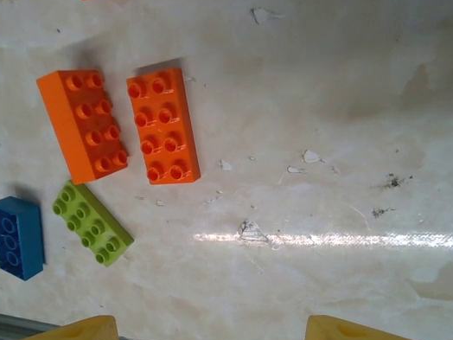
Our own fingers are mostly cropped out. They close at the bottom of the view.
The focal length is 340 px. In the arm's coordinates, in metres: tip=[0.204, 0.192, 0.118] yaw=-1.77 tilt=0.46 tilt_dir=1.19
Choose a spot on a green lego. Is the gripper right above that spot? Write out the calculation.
Green lego: at (92, 223)
Spot straight below the gripper: (297, 202)
Error right in the image ≈ -0.137 m
Error up in the image ≈ -0.033 m
Image right, in the arm's axes = (cos(yaw), sin(yaw)) = (cos(-1.77), sin(-1.77)) = (-0.198, -0.980)
Image up, in the arm's axes = (-sin(yaw), cos(yaw)) = (0.980, -0.198)
Move = error right × image right + error up × image up = -0.137 × (-0.198, -0.980) + (-0.033) × (0.980, -0.198) = (-0.005, 0.141) m
New position = tip + move = (0.204, 0.192) + (-0.005, 0.141) = (0.199, 0.333) m
Distance to move = √((-0.005)² + 0.141²) = 0.141 m
Lined up (within 0.02 m)? 0.141 ≥ 0.02, so no
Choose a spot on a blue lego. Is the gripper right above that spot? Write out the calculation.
Blue lego: at (15, 237)
Spot straight below the gripper: (297, 202)
Error right in the image ≈ -0.216 m
Error up in the image ≈ -0.057 m
Image right, in the arm's axes = (cos(yaw), sin(yaw)) = (cos(-1.77), sin(-1.77)) = (-0.198, -0.980)
Image up, in the arm's axes = (-sin(yaw), cos(yaw)) = (0.980, -0.198)
Move = error right × image right + error up × image up = -0.216 × (-0.198, -0.980) + (-0.057) × (0.980, -0.198) = (-0.013, 0.223) m
New position = tip + move = (0.204, 0.192) + (-0.013, 0.223) = (0.191, 0.415) m
Distance to move = √((-0.013)² + 0.223²) = 0.223 m
Lined up (within 0.02 m)? 0.223 ≥ 0.02, so no
